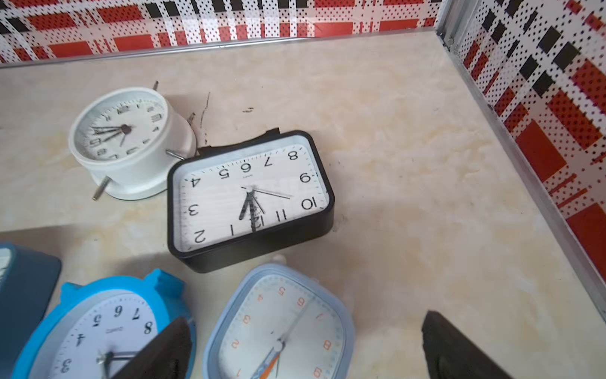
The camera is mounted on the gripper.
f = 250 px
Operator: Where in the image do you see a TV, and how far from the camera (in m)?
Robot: not visible
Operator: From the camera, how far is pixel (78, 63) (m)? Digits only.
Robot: 0.409
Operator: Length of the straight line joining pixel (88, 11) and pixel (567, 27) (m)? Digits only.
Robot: 0.671
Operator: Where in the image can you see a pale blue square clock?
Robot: (277, 342)
